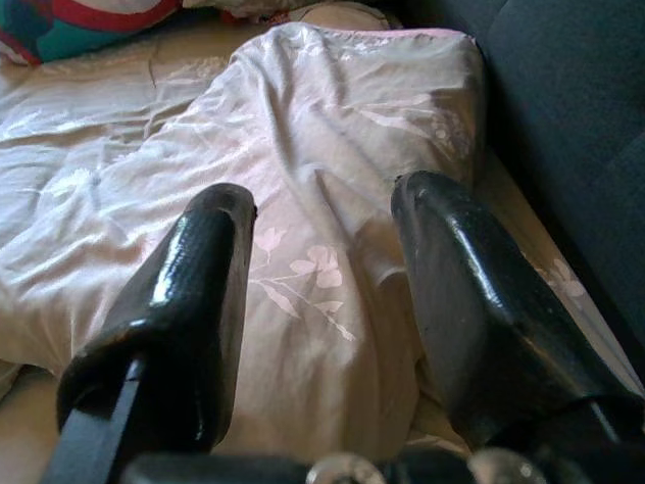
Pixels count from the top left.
- Of the two, point <286, 165> and point <139, 52>, which one is farther back?
- I think point <139, 52>.
- is point <326, 232> behind point <629, 454> depth-wise
(Y/N)
- Y.
- quick q: the cloth at <321, 202> farther from cam than point <480, 223>? (Y/N)
- Y.
